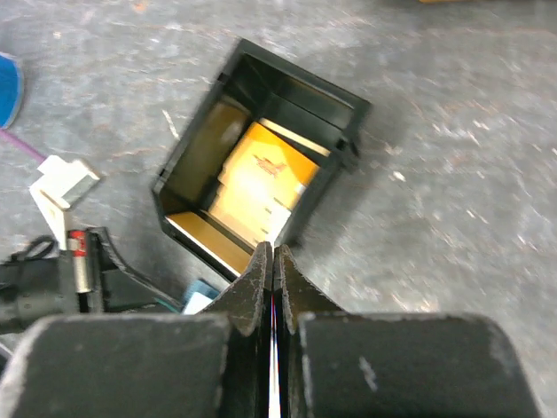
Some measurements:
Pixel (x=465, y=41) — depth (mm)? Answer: About 296 mm
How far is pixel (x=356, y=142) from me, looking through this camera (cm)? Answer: About 31.5 cm
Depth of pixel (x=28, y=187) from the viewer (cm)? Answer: About 42.9 cm
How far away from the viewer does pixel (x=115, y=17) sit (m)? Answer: About 0.413 m
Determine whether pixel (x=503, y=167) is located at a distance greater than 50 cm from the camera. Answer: Nope
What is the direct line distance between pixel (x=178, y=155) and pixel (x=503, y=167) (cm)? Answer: About 26.4 cm
